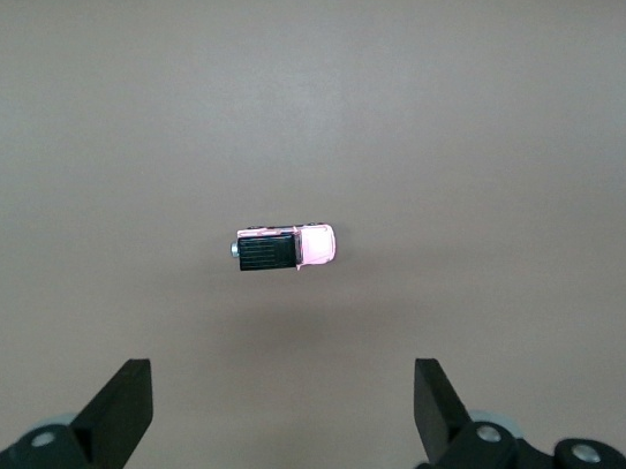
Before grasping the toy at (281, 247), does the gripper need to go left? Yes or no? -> yes
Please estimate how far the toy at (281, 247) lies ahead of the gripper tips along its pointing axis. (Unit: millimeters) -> 396 mm
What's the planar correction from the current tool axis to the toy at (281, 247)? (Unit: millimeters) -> left: 29 mm, down: 35 mm
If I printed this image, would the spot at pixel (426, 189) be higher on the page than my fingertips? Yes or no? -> yes
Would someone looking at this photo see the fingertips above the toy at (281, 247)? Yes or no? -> no
